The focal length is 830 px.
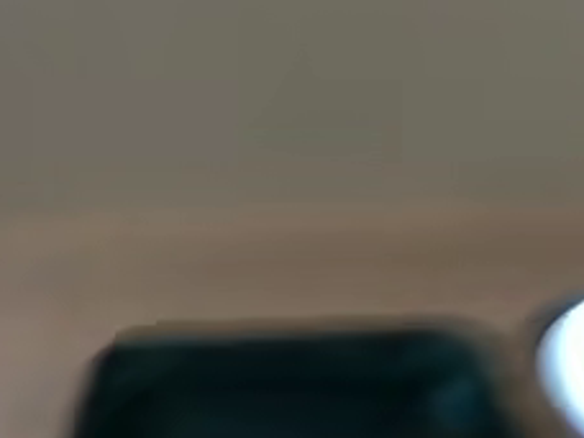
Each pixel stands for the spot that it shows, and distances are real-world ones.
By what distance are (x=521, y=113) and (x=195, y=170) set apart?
0.243 metres

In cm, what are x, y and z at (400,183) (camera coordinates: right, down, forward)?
(8.4, -2.7, 62.7)

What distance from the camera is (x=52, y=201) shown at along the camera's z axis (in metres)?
0.632

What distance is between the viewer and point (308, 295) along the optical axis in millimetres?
510

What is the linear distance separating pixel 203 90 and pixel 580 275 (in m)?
0.288

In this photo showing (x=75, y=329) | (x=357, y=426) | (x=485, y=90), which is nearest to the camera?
(x=357, y=426)

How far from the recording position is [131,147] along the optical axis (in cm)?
61.4

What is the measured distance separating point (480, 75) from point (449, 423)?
29.1 cm

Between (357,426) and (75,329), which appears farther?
(75,329)

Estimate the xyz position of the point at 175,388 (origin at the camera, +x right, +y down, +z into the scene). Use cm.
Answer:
(-5.4, 8.1, 41.1)

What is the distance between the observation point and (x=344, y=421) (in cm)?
39.8

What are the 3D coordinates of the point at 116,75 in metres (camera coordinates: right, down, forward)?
(-0.118, -0.099, 0.592)

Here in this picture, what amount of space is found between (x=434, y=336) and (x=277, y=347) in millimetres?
76

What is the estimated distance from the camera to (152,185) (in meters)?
0.627

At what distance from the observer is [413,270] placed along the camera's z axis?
21.14 inches

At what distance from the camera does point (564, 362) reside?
1.347 feet

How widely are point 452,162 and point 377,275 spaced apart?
136mm

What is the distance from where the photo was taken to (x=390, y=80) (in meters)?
0.593

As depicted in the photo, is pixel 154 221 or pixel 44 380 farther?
pixel 154 221

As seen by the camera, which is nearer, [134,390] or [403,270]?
[134,390]

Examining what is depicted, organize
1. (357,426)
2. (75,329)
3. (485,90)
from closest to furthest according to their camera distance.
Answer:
1. (357,426)
2. (75,329)
3. (485,90)

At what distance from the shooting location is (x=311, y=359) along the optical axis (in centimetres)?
40.8

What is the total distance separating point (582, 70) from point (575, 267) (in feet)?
0.506
